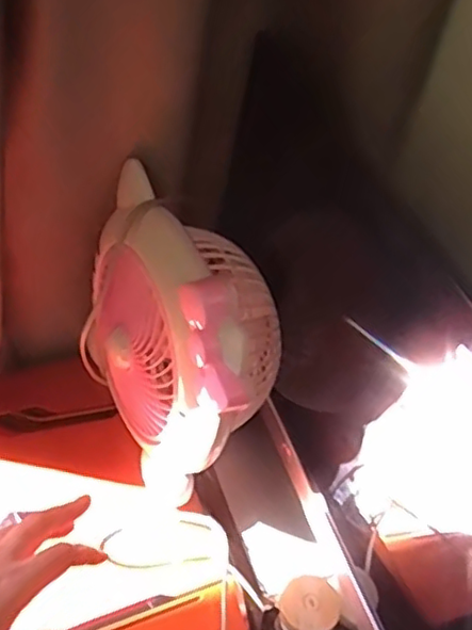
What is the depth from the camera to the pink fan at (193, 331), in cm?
63.7
